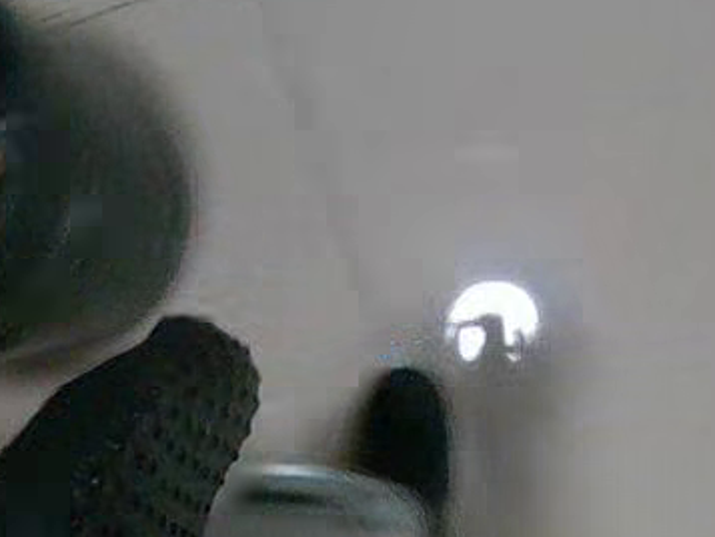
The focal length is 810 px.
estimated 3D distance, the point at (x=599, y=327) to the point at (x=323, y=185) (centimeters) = 22.4
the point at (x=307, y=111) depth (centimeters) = 59.8
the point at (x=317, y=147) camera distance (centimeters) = 59.6
